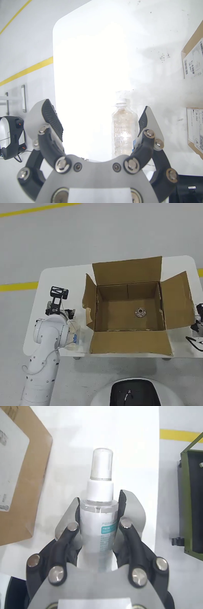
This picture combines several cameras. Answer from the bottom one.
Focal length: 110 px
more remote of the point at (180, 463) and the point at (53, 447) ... the point at (180, 463)
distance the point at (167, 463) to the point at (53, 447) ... 0.882 metres
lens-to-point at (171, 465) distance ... 0.832 metres
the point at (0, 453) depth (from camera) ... 0.136 metres
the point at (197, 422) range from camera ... 0.844 metres
